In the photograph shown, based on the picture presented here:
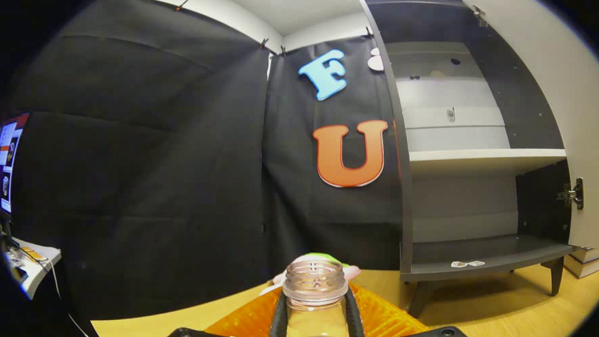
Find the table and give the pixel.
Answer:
[501,323]

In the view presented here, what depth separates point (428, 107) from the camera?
1.710 ft

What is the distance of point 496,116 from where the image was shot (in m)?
0.415

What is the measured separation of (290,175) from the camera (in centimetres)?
88.4

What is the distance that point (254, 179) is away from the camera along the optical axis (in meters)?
0.883

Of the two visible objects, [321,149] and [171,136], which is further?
[321,149]

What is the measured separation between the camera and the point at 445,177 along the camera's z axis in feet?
1.376

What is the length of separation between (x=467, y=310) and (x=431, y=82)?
2.265ft

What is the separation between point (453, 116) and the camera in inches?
18.92

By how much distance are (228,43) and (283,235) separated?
41.91 inches

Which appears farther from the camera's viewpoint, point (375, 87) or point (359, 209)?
point (375, 87)

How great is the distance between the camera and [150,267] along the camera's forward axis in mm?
557

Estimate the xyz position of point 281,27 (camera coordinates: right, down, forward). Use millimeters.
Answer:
(-227, -1591, 1721)

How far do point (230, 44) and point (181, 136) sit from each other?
59.7 centimetres

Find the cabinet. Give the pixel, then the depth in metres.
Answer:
(474, 161), 0.243 metres

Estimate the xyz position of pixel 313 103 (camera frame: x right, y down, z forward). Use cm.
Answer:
(6.0, -34.3, 96.4)

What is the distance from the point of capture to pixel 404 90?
1.857ft

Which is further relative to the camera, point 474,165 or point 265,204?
point 265,204

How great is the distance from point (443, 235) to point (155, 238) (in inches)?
34.63
